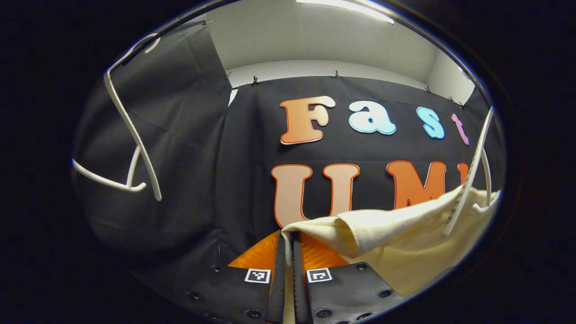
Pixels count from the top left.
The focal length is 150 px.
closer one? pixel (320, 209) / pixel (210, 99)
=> Pixel (320, 209).
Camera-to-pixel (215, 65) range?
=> 555 millimetres.
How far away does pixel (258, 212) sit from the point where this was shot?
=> 509 millimetres.
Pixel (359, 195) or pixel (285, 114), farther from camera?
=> Pixel (285, 114).
